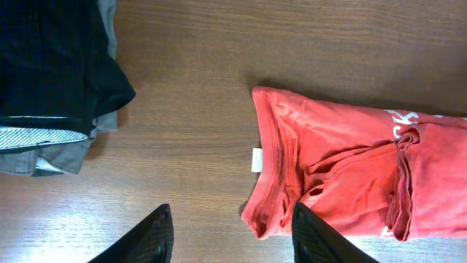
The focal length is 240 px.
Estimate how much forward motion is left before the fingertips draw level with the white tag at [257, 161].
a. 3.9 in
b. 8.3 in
b.
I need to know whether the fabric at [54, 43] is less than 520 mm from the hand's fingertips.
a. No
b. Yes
b.
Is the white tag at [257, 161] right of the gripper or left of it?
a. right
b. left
a.
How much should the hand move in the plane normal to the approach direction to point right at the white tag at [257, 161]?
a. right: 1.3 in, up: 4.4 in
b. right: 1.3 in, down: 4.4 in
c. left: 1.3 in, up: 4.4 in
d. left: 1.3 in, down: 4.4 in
b.
